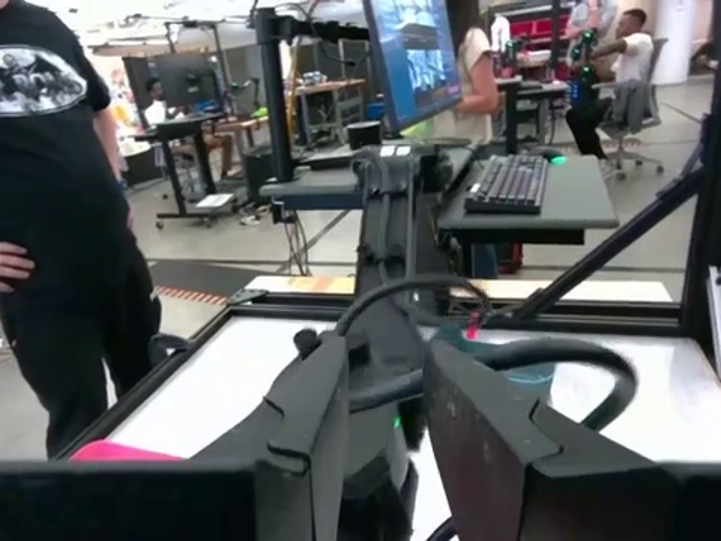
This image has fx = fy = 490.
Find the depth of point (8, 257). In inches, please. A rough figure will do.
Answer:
34 inches
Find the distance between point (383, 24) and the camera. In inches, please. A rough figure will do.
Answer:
39 inches
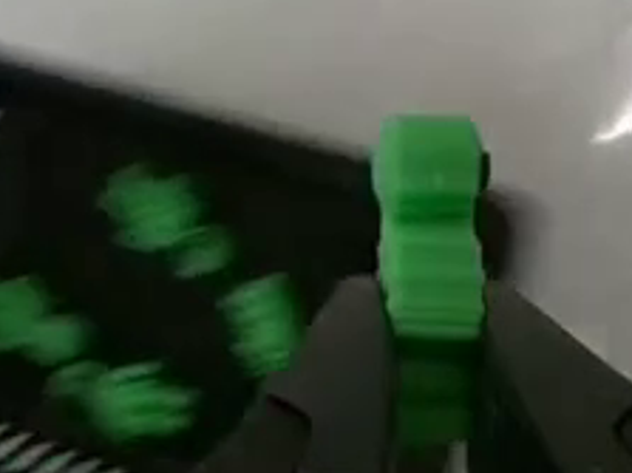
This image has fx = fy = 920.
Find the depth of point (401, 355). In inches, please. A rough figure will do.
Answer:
3 inches
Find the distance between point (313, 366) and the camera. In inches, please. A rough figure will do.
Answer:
3 inches
